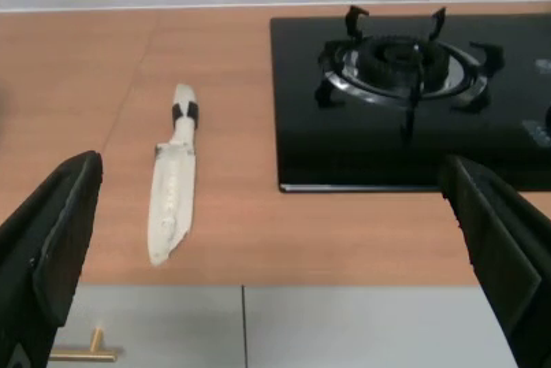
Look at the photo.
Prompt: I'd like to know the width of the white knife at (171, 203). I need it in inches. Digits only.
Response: 1.5

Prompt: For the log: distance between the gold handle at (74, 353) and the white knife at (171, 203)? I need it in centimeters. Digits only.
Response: 21.2

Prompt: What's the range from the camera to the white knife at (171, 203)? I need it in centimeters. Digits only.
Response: 39.1

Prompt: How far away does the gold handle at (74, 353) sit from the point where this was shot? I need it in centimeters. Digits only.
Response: 46.9

